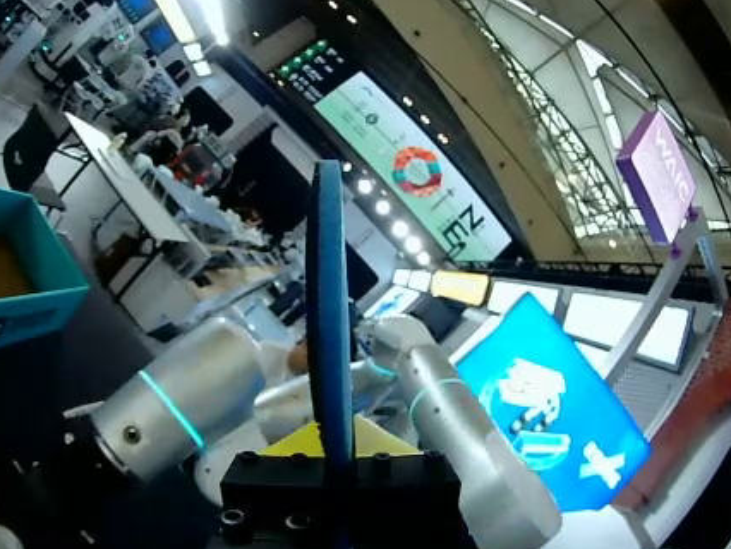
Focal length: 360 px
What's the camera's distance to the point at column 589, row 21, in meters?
It's about 3.301 m away.

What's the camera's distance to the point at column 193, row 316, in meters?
It's about 2.382 m away.

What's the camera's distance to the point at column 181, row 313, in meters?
It's about 2.261 m away.

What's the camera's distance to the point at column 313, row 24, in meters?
It's about 5.684 m away.

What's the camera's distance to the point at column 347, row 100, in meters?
It's about 5.990 m away.

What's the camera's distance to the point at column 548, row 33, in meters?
It's about 4.078 m away.

